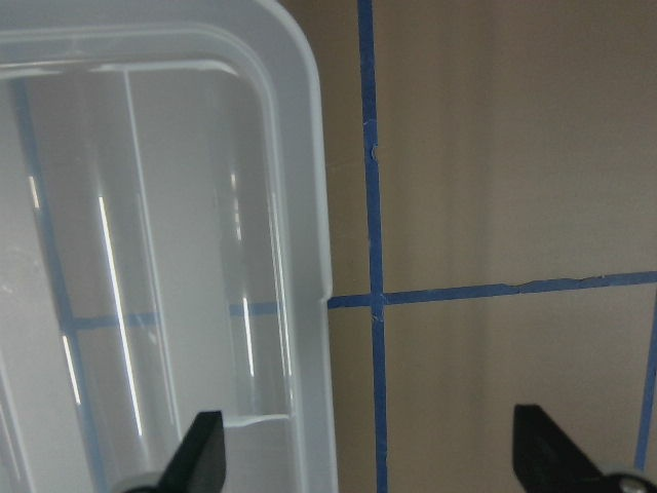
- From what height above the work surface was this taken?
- 349 millimetres
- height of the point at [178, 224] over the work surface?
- 0 millimetres
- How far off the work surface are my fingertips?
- 210 millimetres
